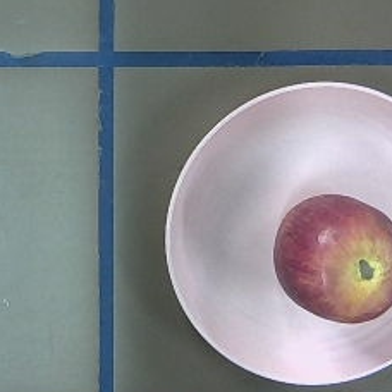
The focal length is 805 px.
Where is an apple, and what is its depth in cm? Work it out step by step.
Pixel: (343, 260)
Opposite edges: (339, 195), (339, 322)
Size in the image = 322 - 195 = 127 px
Real size ≈ 7.5 cm
Depth = focal length * real size / size in the image = 805 * 7.5 / 127 = 47.5 cm
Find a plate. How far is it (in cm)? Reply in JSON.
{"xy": [250, 239], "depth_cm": 52.9}
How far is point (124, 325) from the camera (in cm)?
53.8
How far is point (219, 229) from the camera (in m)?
0.526
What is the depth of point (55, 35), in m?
0.510
